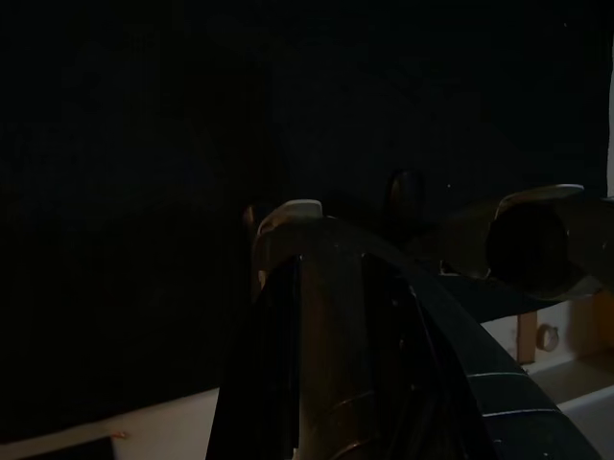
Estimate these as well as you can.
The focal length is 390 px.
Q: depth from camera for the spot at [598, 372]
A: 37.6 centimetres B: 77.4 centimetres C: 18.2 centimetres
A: B
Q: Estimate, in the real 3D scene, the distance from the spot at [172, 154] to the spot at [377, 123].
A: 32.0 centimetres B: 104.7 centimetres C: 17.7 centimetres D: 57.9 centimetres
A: A
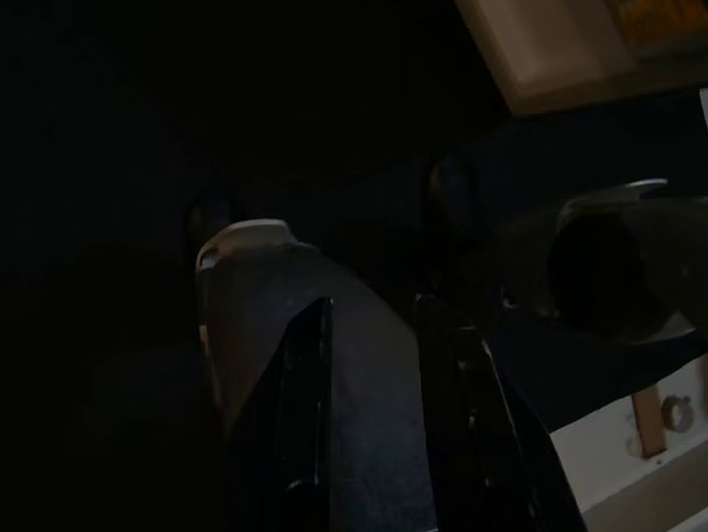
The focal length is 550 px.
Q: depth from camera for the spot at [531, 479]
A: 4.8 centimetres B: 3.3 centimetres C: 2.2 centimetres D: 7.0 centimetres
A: D
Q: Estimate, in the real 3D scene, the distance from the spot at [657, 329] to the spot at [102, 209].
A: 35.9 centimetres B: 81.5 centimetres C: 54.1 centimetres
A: C
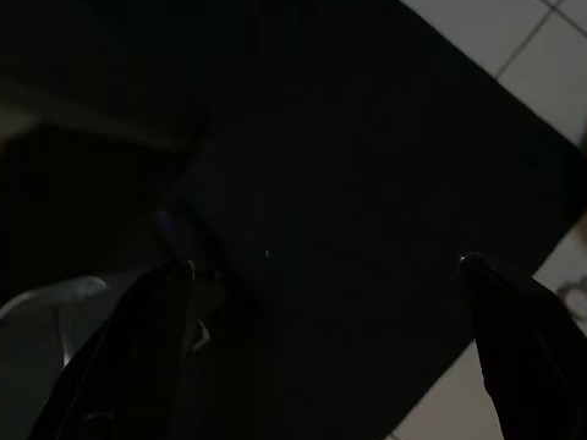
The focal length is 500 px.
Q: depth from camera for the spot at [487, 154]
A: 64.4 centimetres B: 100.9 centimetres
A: A
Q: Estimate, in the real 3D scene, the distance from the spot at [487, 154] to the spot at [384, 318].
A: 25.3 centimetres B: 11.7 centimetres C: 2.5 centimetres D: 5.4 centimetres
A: A
